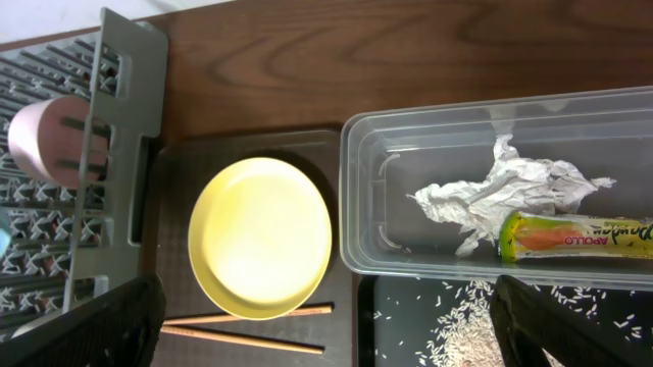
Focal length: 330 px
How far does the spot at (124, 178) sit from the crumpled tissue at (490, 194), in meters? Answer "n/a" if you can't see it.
0.429 metres
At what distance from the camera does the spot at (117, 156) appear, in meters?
0.419 metres
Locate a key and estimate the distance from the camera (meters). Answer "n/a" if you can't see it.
n/a
